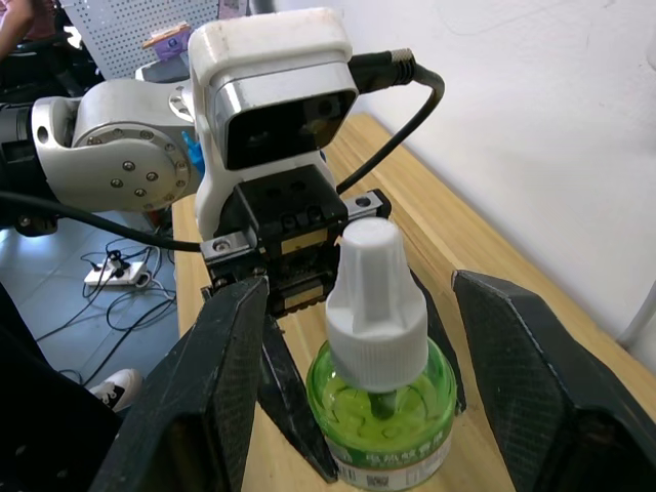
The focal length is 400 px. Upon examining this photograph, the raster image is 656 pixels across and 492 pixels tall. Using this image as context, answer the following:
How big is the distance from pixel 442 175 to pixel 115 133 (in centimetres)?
37.4

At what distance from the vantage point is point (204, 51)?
106mm

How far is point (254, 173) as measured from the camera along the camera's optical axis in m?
0.15

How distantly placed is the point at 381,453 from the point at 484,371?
0.115 feet

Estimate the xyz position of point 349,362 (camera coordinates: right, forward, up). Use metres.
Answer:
(0.005, 0.102, -0.030)

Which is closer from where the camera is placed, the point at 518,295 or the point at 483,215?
the point at 518,295

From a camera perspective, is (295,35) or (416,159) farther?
(416,159)

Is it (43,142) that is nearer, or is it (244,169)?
(244,169)

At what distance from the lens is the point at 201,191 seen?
0.550ft

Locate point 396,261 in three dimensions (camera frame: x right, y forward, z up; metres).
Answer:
(0.016, 0.093, -0.004)

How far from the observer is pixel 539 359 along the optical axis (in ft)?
0.21

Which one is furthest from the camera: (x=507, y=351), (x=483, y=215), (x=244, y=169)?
(x=483, y=215)

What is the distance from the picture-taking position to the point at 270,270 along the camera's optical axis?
15.9 cm

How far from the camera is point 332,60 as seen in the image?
11.7cm

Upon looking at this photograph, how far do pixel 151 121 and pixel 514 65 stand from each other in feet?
0.91

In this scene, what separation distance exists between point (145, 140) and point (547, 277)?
347 millimetres

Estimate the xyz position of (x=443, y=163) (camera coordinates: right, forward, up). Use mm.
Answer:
(134, 467, 95)

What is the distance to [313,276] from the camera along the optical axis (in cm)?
17.1

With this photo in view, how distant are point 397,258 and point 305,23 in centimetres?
7.4

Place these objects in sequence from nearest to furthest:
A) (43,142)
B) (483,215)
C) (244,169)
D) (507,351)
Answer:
(507,351)
(244,169)
(43,142)
(483,215)

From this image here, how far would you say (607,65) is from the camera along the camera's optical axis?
242mm

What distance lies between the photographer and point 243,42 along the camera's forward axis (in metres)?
0.11
